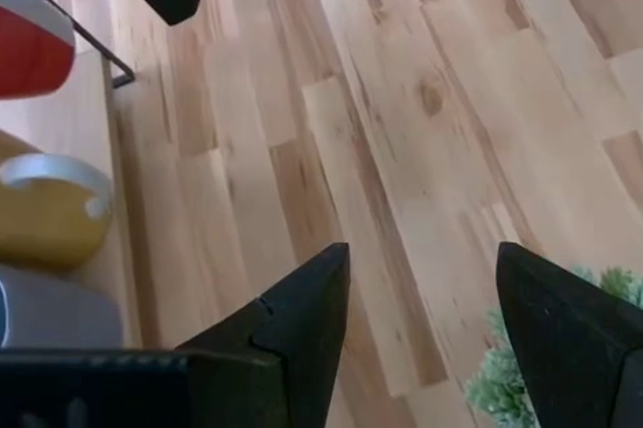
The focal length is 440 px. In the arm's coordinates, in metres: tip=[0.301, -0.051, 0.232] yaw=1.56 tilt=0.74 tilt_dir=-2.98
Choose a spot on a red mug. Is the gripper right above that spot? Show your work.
Red mug: pixel (11, 32)
Where the gripper would land: (455, 327)
Offset right in the picture ≈ -0.237 m
Offset up in the picture ≈ 0.151 m
Picture right, in the arm's axes = (cos(yaw), sin(yaw)) = (cos(1.56), sin(1.56)) = (0.011, 1.000)
Picture up, in the arm's axes = (-sin(yaw), cos(yaw)) = (-1.000, 0.011)
Move = offset right × picture right + offset up × picture up = -0.237 × (0.011, 1.000) + 0.151 × (-1.000, 0.011) = (-0.154, -0.235) m
Target = tip + move = (0.301, -0.051) + (-0.154, -0.235) = (0.147, -0.286) m
Length of the move = √((-0.154)² + (-0.235)²) = 0.281 m
Lined up (within 0.02 m)? 0.281 ≥ 0.02, so no
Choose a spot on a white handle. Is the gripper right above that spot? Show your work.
White handle: pixel (26, 168)
Where the gripper would land: (455, 327)
Offset right in the picture ≈ -0.232 m
Offset up in the picture ≈ 0.079 m
Picture right, in the arm's axes = (cos(yaw), sin(yaw)) = (cos(1.56), sin(1.56)) = (0.011, 1.000)
Picture up, in the arm's axes = (-sin(yaw), cos(yaw)) = (-1.000, 0.011)
Move = offset right × picture right + offset up × picture up = -0.232 × (0.011, 1.000) + 0.079 × (-1.000, 0.011) = (-0.082, -0.231) m
Target = tip + move = (0.301, -0.051) + (-0.082, -0.231) = (0.219, -0.282) m
Length of the move = √((-0.082)² + (-0.231)²) = 0.245 m
Lined up (within 0.02 m)? 0.245 ≥ 0.02, so no
